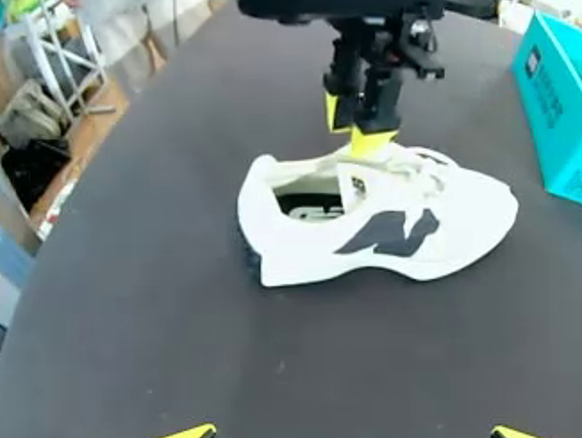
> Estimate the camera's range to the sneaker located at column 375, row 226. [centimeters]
Roughly 31.3 centimeters from the viewpoint.
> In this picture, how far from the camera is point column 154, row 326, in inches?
The depth is 13.7 inches.
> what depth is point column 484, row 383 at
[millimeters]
Depth: 292 millimeters.
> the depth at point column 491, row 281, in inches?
Depth: 13.9 inches.
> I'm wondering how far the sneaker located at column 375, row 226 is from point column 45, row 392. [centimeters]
Roughly 38.0 centimeters.
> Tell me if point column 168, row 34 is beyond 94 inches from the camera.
nope
